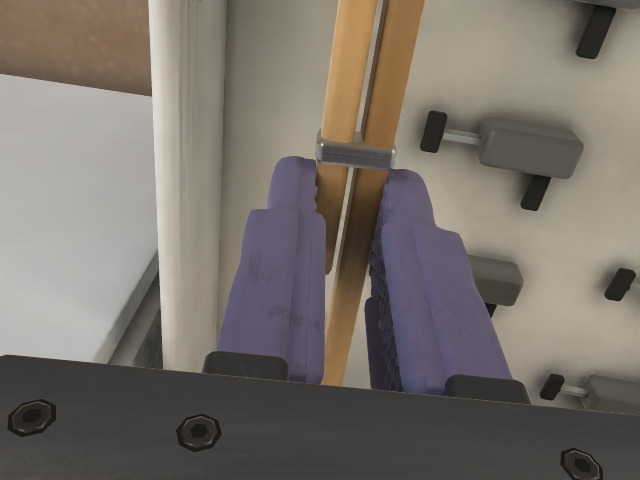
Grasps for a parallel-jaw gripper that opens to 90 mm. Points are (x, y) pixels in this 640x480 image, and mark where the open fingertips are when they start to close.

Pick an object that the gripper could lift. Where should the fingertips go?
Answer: [[483, 175], [509, 97]]

